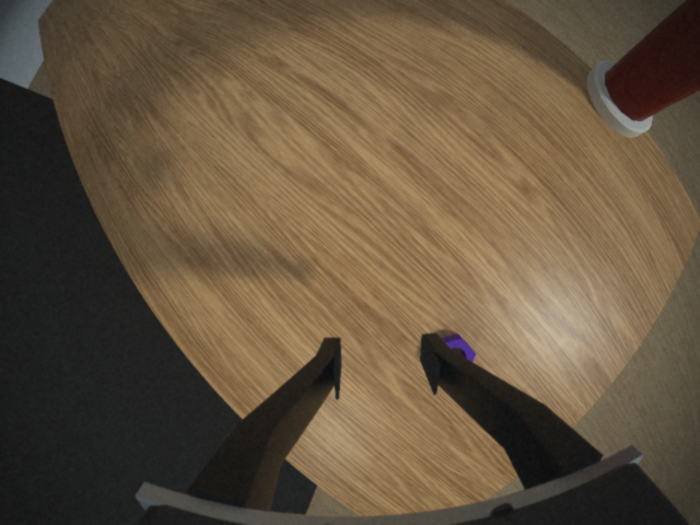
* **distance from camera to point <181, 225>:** 0.28 m
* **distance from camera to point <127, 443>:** 0.35 m
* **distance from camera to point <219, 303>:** 0.27 m
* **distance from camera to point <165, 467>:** 0.38 m
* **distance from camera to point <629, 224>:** 0.21 m
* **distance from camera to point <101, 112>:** 0.31 m
